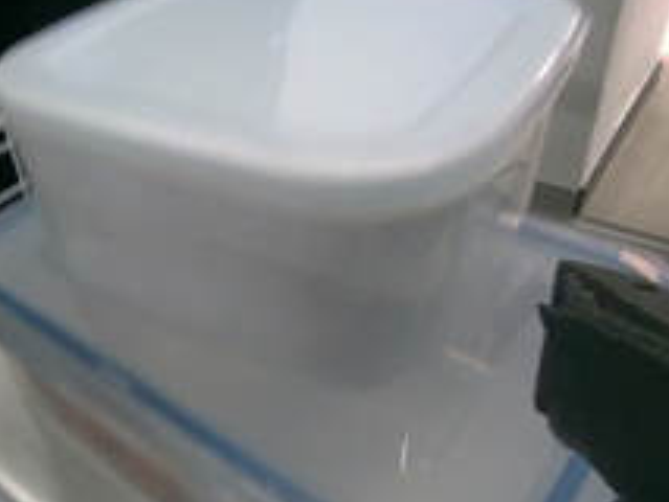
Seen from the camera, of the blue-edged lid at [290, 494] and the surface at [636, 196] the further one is the surface at [636, 196].
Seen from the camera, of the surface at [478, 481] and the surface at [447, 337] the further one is the surface at [447, 337].
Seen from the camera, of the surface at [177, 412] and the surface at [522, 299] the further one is the surface at [522, 299].
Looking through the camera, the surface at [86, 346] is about 17.2 cm away.
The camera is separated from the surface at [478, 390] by 16.5 cm.
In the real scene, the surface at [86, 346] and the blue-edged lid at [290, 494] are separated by 6.8 cm, point to point.
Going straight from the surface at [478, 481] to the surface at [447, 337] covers 4.1 cm.
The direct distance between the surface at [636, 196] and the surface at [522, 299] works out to 173.9 cm.
